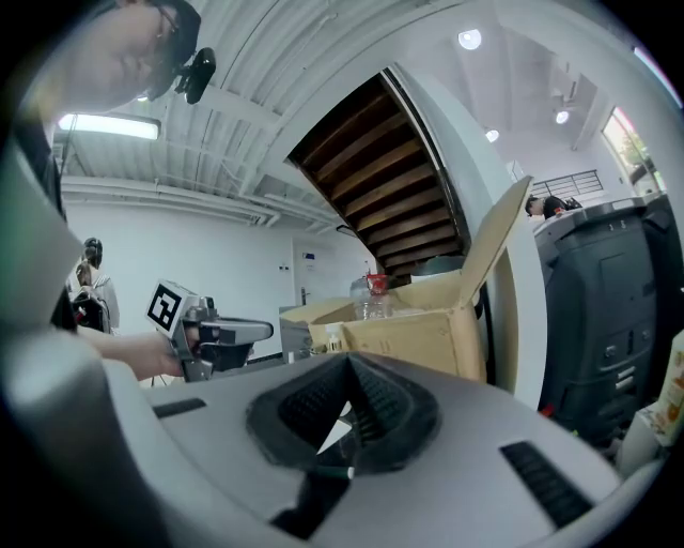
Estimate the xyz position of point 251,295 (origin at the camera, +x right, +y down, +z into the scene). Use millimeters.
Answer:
(-1448, 370, 2213)

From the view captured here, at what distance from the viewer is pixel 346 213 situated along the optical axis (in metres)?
2.05

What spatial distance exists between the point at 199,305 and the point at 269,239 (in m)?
2.73

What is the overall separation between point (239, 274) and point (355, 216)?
1.88 metres

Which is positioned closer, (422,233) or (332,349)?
(332,349)

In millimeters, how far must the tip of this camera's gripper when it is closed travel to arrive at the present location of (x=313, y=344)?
539

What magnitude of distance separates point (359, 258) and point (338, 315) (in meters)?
3.52

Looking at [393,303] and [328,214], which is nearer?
[393,303]

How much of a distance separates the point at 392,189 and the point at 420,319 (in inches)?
65.78

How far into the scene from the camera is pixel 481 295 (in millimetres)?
985

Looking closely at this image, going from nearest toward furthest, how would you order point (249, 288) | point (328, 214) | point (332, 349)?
point (332, 349) → point (249, 288) → point (328, 214)

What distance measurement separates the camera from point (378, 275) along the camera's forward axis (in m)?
0.83

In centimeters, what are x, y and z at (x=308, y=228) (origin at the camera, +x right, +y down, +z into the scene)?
(-79.7, -87.1, 316.0)

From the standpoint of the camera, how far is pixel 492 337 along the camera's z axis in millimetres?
954

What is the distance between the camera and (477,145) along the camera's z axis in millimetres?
395

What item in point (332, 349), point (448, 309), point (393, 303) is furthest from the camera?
point (393, 303)

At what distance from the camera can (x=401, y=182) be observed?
1.54 m

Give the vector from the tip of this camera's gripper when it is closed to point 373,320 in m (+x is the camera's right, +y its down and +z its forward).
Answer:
(0.069, 0.065, 0.269)

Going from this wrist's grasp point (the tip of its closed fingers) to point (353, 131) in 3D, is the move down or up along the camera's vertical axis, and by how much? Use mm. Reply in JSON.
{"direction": "up", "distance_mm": 1408}

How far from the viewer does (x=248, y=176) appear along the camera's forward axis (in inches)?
59.04

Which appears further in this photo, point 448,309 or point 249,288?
point 249,288

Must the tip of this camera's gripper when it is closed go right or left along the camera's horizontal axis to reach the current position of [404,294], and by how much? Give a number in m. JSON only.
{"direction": "right", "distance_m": 0.327}

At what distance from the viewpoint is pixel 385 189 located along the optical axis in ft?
5.46

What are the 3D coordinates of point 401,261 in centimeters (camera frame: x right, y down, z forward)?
(85.1, -15.5, 248.5)

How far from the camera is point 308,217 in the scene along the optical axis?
2.86 meters

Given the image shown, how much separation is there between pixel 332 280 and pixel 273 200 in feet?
6.66

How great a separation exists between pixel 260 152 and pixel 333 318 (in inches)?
67.68
